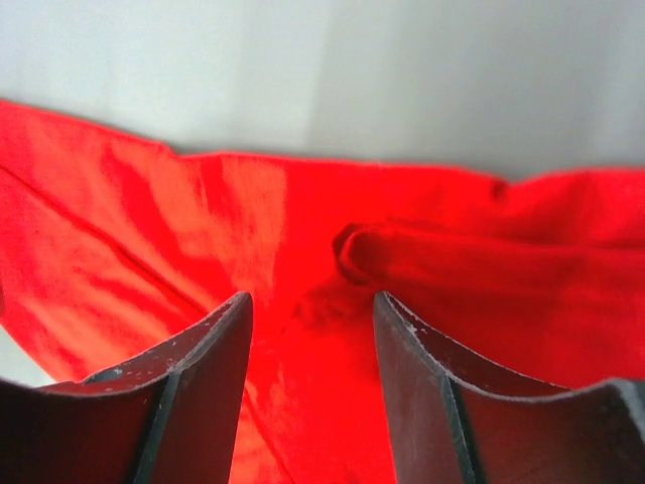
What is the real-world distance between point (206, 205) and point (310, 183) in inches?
2.34

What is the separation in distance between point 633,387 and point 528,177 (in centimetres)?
10.6

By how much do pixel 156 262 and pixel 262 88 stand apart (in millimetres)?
107

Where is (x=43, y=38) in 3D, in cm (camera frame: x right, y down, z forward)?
(-19.2, -14.2, 26.9)

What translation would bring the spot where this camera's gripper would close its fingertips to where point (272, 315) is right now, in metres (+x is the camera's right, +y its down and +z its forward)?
(-0.018, 0.010, 0.025)

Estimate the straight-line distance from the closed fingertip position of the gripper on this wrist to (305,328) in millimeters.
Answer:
22

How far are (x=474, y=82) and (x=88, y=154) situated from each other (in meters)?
0.226

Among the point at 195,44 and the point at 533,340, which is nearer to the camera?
the point at 533,340

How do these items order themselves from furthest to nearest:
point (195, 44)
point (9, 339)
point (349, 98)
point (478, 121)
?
point (9, 339) > point (195, 44) > point (349, 98) > point (478, 121)

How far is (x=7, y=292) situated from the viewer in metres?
0.309

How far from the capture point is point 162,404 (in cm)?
6.2

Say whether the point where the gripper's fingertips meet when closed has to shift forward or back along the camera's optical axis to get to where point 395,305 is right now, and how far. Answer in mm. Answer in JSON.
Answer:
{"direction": "back", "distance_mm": 24}

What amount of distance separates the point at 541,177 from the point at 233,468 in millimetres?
180

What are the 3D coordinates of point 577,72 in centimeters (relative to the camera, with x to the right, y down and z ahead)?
(7.8, -5.3, 12.0)

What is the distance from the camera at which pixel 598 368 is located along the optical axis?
4.57 inches

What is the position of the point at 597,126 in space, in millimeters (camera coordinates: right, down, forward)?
(83, -36, 118)

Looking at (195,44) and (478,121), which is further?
(195,44)

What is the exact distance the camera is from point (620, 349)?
4.44 inches

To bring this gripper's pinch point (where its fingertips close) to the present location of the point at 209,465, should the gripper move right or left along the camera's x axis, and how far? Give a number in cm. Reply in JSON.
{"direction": "left", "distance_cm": 2.2}

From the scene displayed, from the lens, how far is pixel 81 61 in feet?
0.815

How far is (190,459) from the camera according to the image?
77 mm

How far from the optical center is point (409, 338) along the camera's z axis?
0.322 feet

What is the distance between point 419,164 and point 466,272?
0.042 m

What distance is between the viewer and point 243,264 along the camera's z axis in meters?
0.183

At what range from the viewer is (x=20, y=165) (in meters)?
0.288

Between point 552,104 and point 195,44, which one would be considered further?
point 195,44

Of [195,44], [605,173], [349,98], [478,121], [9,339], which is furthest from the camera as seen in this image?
[9,339]
